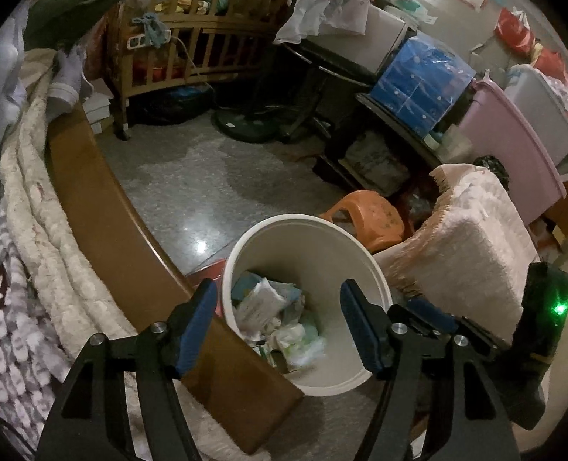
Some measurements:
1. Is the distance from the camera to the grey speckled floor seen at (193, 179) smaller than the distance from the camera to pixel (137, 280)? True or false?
false
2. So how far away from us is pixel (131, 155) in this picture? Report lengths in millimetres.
Maybe 731 millimetres.
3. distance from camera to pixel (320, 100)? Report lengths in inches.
It's 44.1 inches away.
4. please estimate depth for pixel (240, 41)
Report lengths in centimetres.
Estimated at 78.5 centimetres.
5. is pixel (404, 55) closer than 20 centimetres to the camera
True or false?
false
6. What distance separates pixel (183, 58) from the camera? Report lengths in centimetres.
Depth: 67.9 centimetres.
